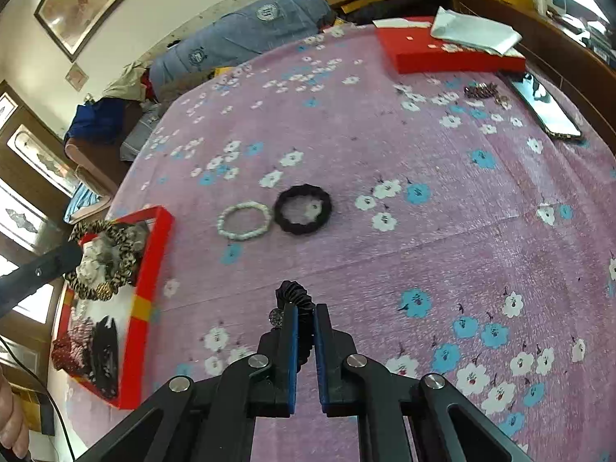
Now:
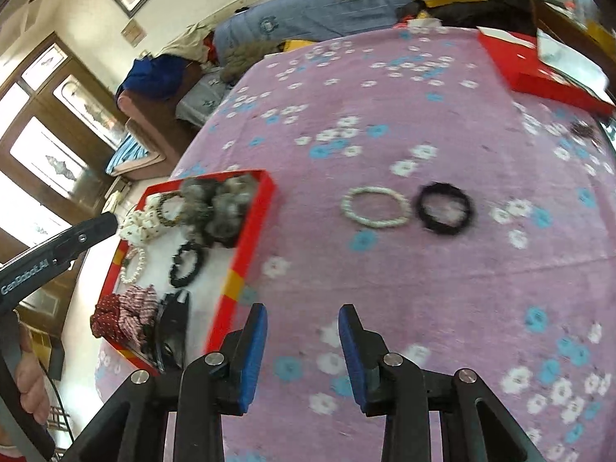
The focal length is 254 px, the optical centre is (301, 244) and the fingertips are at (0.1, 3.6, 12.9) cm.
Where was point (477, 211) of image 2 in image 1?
[337, 204]
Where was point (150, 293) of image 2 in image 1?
[88, 324]
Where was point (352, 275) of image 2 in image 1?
[223, 285]
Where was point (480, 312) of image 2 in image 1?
[339, 304]
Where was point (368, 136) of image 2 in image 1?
[246, 156]
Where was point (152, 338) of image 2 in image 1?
[89, 360]
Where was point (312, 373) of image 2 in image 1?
[201, 376]
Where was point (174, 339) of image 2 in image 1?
[111, 361]
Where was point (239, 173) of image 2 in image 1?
[142, 212]
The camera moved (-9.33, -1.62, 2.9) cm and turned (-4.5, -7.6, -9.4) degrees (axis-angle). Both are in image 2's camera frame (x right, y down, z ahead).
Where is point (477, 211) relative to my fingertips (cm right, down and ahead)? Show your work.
In image 1: (337, 204)
Lens distortion: too large to triangulate
Depth by eye ≈ 19.4 cm
Right of the camera ≈ 16.4 cm
Down from the camera ≈ -3.1 cm
From the fingertips = (right, down, depth) − fingertips = (16.4, -3.1, 19.4) − (0.1, 3.6, 12.9) = (16.3, -6.7, 6.5) cm
Between the fingers? no
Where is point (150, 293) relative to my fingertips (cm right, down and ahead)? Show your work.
In image 1: (88, 324)
Lens distortion: too large to triangulate
Depth by eye ≈ 26.5 cm
Right of the camera ≈ -18.4 cm
Down from the camera ≈ 5.9 cm
From the fingertips = (right, down, depth) − fingertips = (-18.4, 5.9, 26.5) − (0.1, 3.6, 12.9) = (-18.5, 2.3, 13.6) cm
Between the fingers? no
